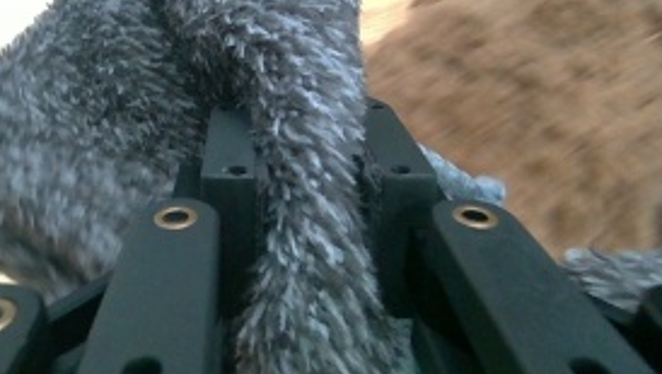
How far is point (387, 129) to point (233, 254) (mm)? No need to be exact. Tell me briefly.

~37 millimeters

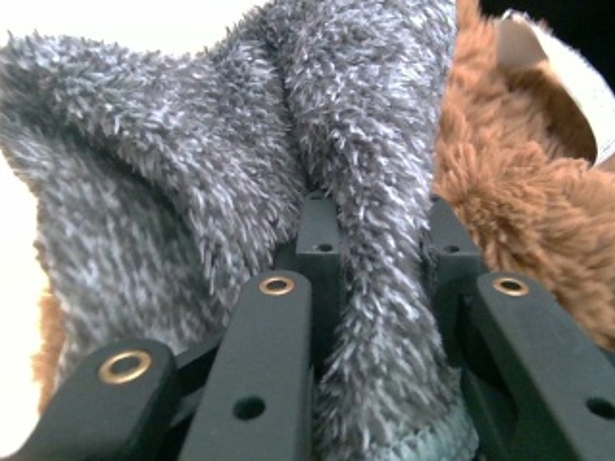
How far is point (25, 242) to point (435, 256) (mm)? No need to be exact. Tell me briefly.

~213 millimeters

